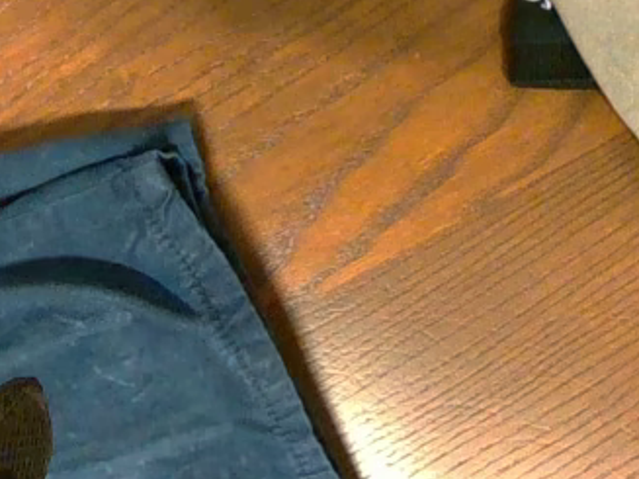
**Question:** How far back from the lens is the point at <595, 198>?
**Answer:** It's about 22.8 cm away.

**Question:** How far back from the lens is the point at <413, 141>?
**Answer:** It's about 22.8 cm away.

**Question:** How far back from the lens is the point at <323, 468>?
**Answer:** It's about 23.7 cm away.

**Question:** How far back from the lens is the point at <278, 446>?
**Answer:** It's about 23.8 cm away.

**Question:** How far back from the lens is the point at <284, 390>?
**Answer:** It's about 23.6 cm away.

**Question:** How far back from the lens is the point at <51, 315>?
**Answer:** It's about 23.7 cm away.

